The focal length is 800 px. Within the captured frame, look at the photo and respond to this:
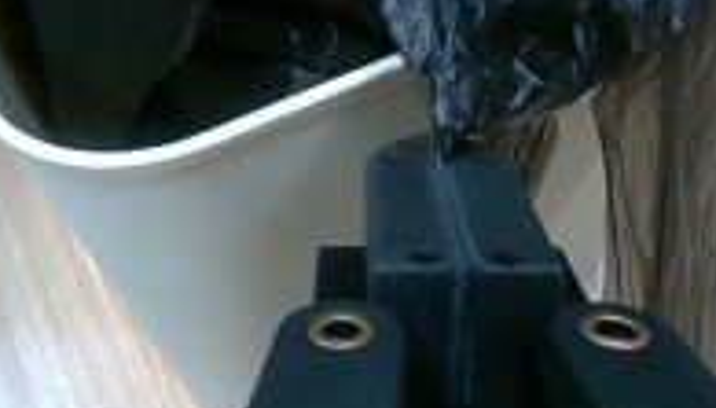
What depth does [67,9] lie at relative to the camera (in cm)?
16.6

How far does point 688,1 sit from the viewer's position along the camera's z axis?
9.5cm

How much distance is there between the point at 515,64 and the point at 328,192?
0.118ft

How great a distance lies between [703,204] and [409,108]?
1.83 inches

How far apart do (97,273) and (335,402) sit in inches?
8.37

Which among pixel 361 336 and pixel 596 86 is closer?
pixel 361 336

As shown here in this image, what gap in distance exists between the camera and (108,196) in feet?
0.346

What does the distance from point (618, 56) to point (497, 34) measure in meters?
0.015

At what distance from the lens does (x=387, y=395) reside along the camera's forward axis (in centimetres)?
6.7

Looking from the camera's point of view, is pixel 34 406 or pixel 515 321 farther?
pixel 34 406

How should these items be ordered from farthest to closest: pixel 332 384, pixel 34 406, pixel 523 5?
pixel 34 406 > pixel 523 5 > pixel 332 384

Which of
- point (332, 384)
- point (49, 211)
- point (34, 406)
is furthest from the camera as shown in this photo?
point (49, 211)

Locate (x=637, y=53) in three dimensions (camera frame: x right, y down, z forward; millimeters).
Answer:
(34, -19, 98)

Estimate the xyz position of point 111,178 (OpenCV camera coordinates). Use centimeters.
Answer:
(-2.9, -0.3, 9.4)

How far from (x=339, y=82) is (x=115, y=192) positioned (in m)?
0.031

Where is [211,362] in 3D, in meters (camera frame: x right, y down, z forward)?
(-0.030, 0.032, 0.166)

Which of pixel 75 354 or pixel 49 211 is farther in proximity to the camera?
pixel 49 211

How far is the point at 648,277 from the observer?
12.8cm

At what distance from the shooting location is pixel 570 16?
0.322ft

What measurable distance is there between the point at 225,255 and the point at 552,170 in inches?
2.90

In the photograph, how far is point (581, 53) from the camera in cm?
9.9

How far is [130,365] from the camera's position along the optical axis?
0.795 ft

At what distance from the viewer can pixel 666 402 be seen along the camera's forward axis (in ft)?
0.215
